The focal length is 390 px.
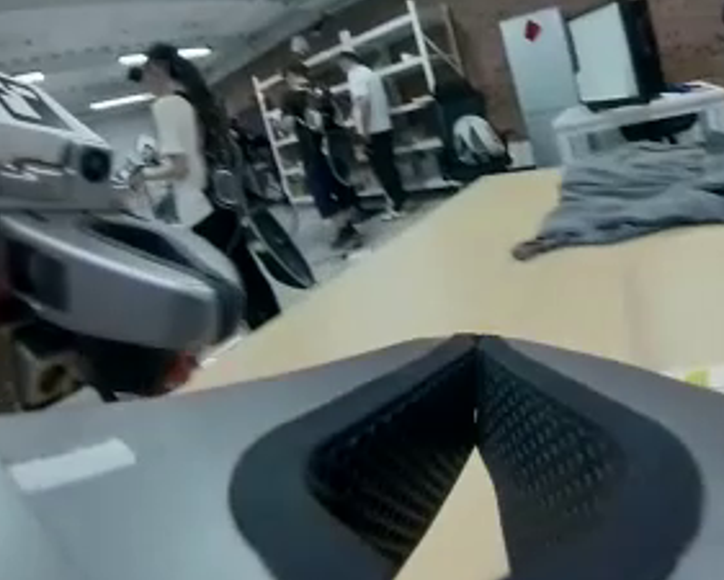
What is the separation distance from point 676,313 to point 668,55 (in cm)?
380.4

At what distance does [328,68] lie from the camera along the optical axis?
468.3cm

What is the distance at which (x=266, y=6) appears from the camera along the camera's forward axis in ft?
14.567

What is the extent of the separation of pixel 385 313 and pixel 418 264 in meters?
0.142

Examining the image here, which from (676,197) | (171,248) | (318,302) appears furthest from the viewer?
(318,302)

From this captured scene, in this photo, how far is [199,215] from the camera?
1791 mm

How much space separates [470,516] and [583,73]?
179.7cm

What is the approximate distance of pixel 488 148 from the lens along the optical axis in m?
2.812

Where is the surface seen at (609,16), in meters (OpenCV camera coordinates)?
(0.924, -1.024, 1.036)

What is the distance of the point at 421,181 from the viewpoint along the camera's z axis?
449.1 cm

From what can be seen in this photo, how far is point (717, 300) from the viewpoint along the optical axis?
19.4 centimetres

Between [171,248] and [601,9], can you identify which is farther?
[601,9]

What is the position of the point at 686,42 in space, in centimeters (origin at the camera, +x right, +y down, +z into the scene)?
(277.2, -201.6, 211.2)

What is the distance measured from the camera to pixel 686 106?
44.42 inches

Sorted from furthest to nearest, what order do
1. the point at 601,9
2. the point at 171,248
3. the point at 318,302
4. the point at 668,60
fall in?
1. the point at 668,60
2. the point at 601,9
3. the point at 318,302
4. the point at 171,248

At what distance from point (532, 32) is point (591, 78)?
1806 mm

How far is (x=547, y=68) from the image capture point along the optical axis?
267.4 cm

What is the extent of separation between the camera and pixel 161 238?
0.191m

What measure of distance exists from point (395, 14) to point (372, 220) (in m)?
2.658

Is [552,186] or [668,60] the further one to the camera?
[668,60]

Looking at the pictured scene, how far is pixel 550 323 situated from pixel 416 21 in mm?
3849

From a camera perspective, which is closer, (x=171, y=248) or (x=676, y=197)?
(x=171, y=248)

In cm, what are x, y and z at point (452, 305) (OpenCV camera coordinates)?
(11.6, 2.3, 51.9)
